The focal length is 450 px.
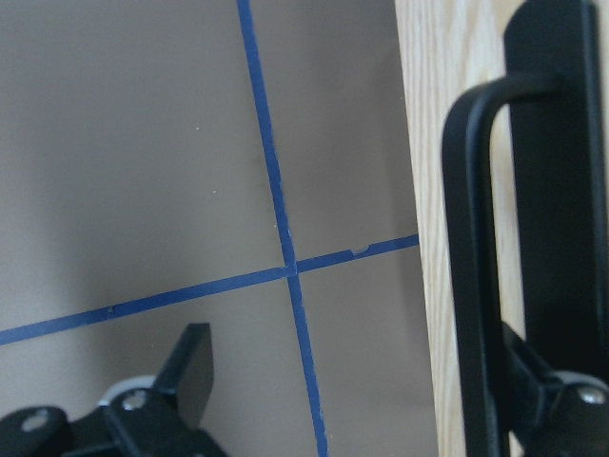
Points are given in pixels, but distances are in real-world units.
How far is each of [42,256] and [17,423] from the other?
0.258 meters

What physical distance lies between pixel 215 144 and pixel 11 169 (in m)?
0.138

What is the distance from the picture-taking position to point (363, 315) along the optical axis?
1.265 ft

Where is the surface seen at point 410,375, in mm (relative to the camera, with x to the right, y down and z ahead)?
(89, 135, 404)

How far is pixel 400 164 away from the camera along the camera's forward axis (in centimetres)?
38.0

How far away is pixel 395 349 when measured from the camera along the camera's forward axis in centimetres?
39.8

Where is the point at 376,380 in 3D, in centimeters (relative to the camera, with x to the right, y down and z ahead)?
(5.7, 13.6, 39.6)

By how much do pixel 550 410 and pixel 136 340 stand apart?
0.303 meters

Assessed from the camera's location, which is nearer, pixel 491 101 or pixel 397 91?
pixel 491 101

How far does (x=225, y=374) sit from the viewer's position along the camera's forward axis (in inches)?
14.07

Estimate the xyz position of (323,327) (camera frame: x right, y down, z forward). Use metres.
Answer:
(0.009, 0.084, 0.376)

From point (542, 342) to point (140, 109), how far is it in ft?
0.958

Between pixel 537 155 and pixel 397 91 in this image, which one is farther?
pixel 397 91

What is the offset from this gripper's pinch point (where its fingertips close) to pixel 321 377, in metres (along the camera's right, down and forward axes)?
(-0.004, 0.090, 0.221)

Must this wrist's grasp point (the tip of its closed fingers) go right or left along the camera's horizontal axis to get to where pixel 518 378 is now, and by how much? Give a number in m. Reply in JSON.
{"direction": "right", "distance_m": 0.043}

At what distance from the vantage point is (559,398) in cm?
10.2

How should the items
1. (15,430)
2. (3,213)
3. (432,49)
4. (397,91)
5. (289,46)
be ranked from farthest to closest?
(397,91) > (289,46) > (3,213) > (432,49) > (15,430)

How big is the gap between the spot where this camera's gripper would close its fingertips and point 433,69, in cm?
13.8

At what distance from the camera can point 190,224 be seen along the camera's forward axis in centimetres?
33.8

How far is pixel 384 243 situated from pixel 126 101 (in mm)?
231

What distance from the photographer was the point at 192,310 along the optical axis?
0.345m

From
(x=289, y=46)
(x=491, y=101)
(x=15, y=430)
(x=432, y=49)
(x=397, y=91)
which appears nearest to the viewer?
(x=15, y=430)

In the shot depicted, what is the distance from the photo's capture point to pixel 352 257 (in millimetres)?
377

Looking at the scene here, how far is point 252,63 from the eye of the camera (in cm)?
33.8

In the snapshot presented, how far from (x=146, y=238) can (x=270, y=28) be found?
0.606ft

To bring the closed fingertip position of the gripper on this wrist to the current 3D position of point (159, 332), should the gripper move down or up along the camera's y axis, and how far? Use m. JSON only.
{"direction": "down", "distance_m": 0.042}
